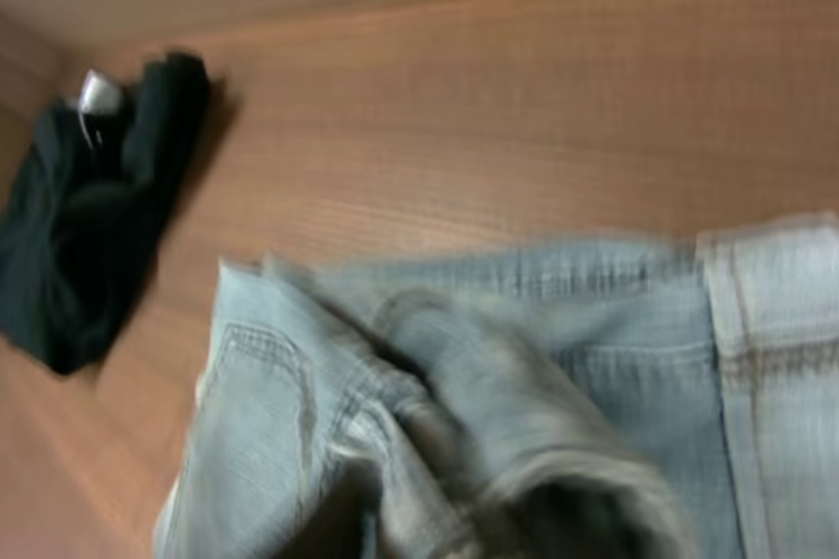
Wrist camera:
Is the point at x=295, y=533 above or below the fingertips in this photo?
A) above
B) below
B

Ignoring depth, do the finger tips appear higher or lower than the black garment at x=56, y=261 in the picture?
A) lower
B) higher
A

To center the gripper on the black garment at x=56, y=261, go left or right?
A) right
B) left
B

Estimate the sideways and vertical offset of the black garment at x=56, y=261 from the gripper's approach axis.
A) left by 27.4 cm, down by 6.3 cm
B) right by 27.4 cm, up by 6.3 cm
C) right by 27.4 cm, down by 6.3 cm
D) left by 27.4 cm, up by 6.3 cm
A

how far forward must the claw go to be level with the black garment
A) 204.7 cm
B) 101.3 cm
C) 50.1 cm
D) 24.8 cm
D

